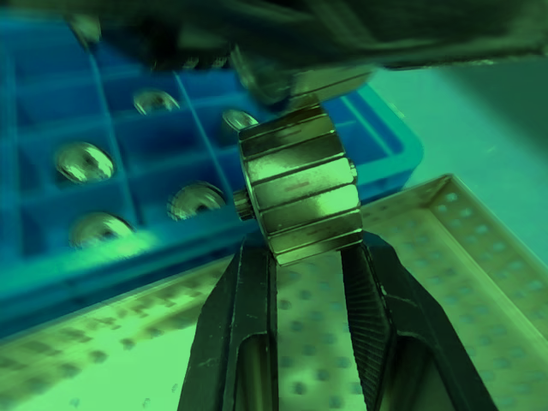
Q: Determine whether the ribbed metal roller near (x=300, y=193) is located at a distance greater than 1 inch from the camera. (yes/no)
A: yes
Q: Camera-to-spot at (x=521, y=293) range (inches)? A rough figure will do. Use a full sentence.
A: The distance from the camera to the spot at (x=521, y=293) is 8 inches.
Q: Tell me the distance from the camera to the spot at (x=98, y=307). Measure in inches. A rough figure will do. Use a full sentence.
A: From the lens, the spot at (x=98, y=307) is about 5 inches away.
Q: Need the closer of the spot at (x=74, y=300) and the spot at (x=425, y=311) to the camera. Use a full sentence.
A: Checking the spot at (x=74, y=300) against the spot at (x=425, y=311), the one with less depth is the spot at (x=425, y=311).
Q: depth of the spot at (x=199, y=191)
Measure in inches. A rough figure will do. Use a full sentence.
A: The depth of the spot at (x=199, y=191) is 8 inches.
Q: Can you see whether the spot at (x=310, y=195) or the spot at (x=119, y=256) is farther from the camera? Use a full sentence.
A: From the camera's viewpoint, the farther of the spot at (x=310, y=195) and the spot at (x=119, y=256) is the spot at (x=119, y=256).
